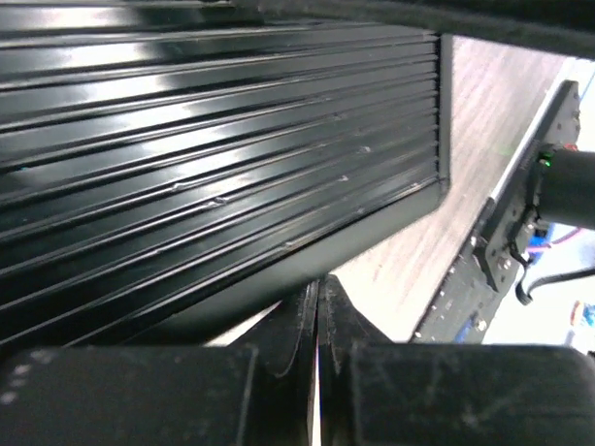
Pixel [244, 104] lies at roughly 85 mm from the camera.
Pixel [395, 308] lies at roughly 255 mm from the camera.
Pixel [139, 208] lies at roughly 76 mm from the camera.
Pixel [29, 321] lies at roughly 69 mm from the camera.
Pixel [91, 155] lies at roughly 70 mm from the camera.
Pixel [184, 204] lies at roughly 81 mm from the camera.
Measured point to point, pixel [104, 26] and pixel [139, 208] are 30 mm apart.
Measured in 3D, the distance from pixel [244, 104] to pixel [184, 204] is 23 mm.
